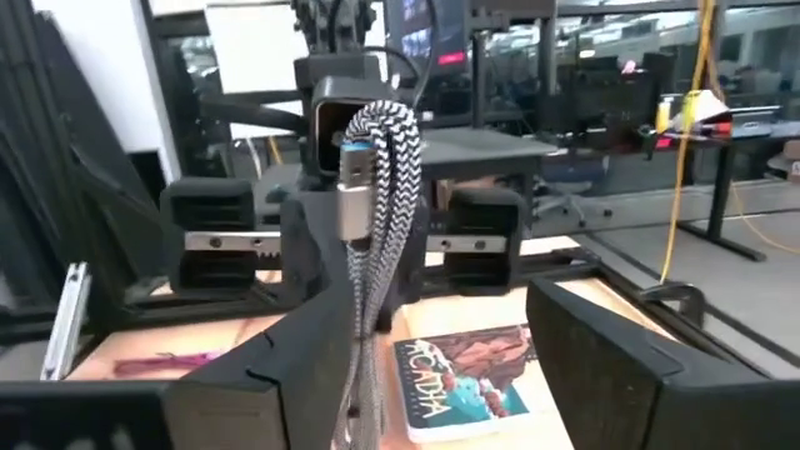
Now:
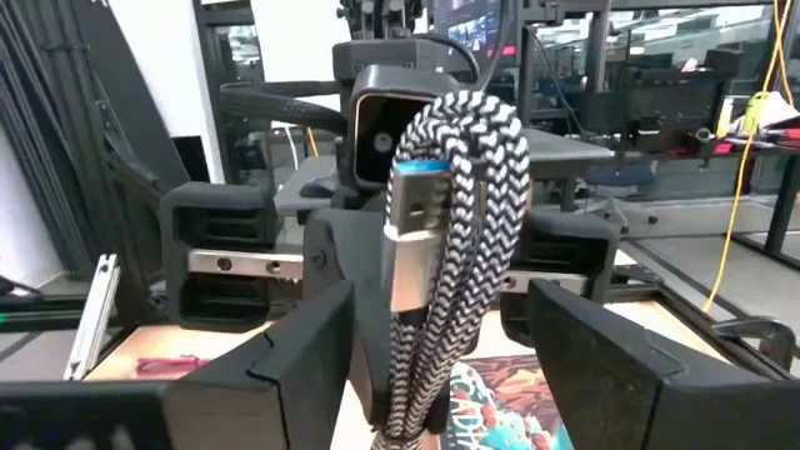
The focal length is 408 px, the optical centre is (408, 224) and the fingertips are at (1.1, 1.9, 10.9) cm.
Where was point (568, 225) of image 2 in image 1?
[485, 196]
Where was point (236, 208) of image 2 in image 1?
[224, 195]
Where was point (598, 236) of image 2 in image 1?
[508, 203]
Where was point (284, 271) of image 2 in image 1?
[264, 246]
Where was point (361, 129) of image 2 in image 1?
[321, 129]
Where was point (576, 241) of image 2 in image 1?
[496, 211]
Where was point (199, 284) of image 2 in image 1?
[193, 262]
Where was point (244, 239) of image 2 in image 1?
[231, 222]
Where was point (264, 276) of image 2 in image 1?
[248, 251]
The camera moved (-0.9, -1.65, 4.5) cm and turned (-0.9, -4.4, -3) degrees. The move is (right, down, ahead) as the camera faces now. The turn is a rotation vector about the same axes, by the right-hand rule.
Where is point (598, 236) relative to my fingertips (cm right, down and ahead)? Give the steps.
In image 1: (508, 203)
Lens distortion: small
Corrected for the turn = (508, 203) rotated by (0.9, 4.4, 3) degrees = (543, 202)
Parallax in x = 543 - 598 = -55 px
Pixels from centre = 543 - 408 = 135 px
Depth = (focal length * move right - pixels from centre * move ahead) / parallax = (408 * (-0.9) - 135 * 4.5) / (-55) = (-367.2 - 607.5) / (-55) = -974.7 / (-55) = 17.7 cm
Right of the camera = (x - centre x) * depth / focal length = (598 - 408) * 17.7 / 408 = 8.2 cm
Down from the camera = (y - centre y) * depth / focal length = (236 - 224) * 17.7 / 408 = 0.5 cm
From the fingertips = (right, down, depth) - fingertips = (8.2, 0.5, 17.7) - (1.1, 1.9, 10.9) = (7.1, -1.4, 6.8) cm
Is that point where the fingertips would close? no
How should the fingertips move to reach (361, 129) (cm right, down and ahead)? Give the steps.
In image 1: (321, 129)
Lens distortion: small
Corrected for the turn = (321, 129) rotated by (0.9, 4.4, 3) degrees = (358, 120)
Parallax in y = 120 - 129 = -9 px, too small to triangulate
Estimated depth: about 16.4 cm
Right of the camera = (x - centre x) * depth / focal length = (361 - 408) * 16.4 / 408 = -1.9 cm
Down from the camera = (y - centre y) * depth / focal length = (129 - 224) * 16.4 / 408 = -3.8 cm
From the fingertips = (right, down, depth) - fingertips = (-1.9, -3.8, 16.4) - (1.1, 1.9, 10.9) = (-3.0, -5.7, 5.5) cm
Is that point where the fingertips would close? no
